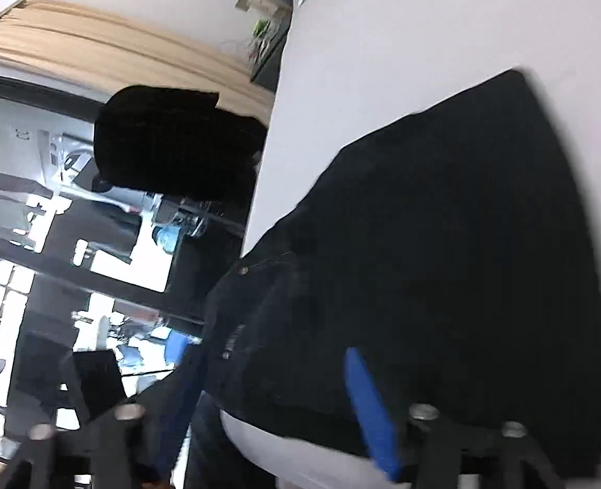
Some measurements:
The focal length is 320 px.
- distance from camera to the point at (550, 314) (centimeters)?
= 12.0
- Quick one: depth of the pants at (432, 270) (centimeters)?
= 18.8
- Is the point at (434, 278) nearer the camera than the point at (22, 255), or is it the reverse?
= point at (434, 278)
- How far off is the point at (142, 252) from whoever took this picture (centimeters)?
= 229.0
- Please report the distance between the lens and the point at (66, 480). In centimeters, please.
= 5.3
- What's the z-distance of the point at (59, 346) from the camera (centimeters)?
= 180.6
- Distance, the point at (514, 327) to the pants at (432, 270) (centimeters)?
= 6.5
